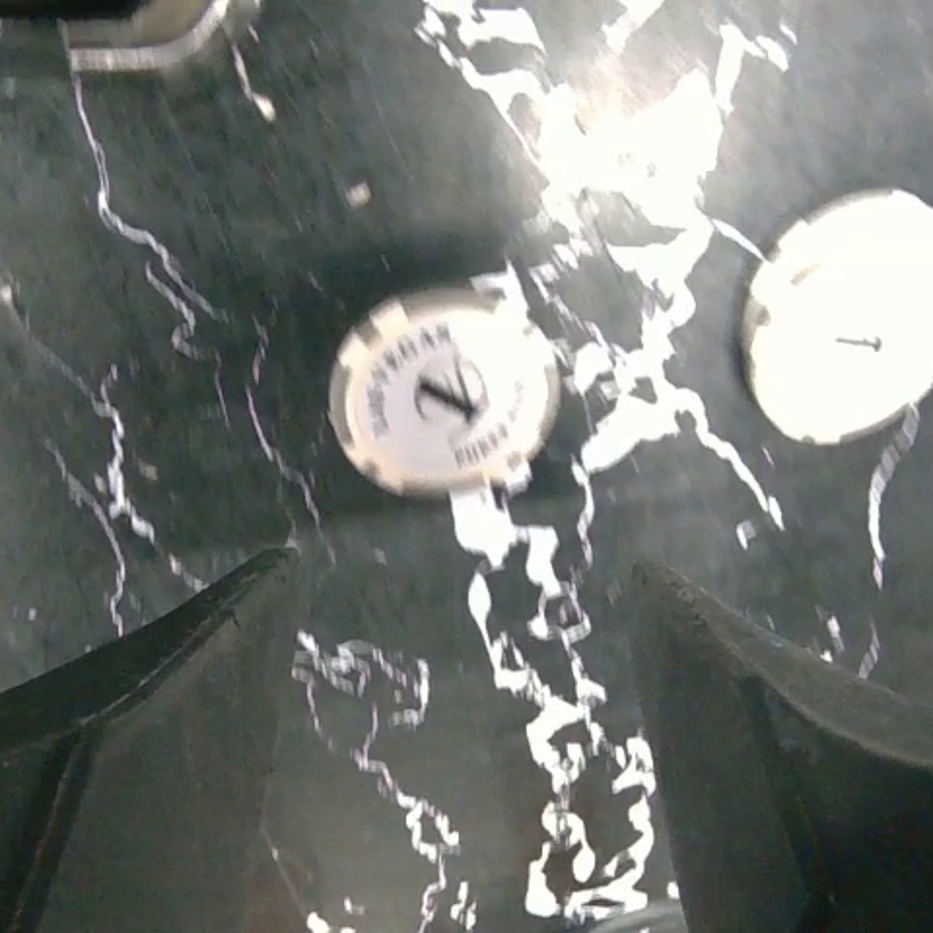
- the white disc located at (444, 389) sideways distance from gripper: Left by 0.1 inches
